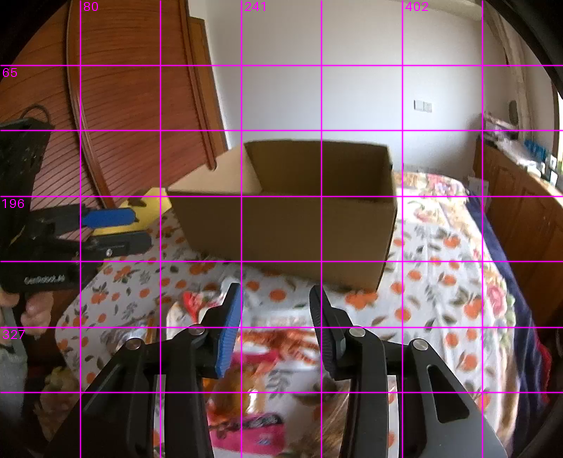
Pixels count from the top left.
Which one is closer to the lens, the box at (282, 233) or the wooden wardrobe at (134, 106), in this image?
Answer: the box
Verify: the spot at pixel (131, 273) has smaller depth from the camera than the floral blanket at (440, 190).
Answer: yep
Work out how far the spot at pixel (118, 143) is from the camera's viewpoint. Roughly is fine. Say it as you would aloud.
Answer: sixty-three centimetres
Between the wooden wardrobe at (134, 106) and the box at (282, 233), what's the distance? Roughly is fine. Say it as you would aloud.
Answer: ninety centimetres
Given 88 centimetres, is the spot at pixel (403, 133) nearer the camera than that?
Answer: nope
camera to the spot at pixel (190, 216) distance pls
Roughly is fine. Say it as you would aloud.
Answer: twenty-nine centimetres
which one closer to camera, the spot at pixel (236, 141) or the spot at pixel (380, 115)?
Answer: the spot at pixel (380, 115)
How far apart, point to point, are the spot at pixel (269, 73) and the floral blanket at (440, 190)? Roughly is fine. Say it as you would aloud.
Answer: one hundred seventy-one centimetres
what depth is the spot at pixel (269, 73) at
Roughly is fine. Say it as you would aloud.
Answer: one hundred sixty centimetres
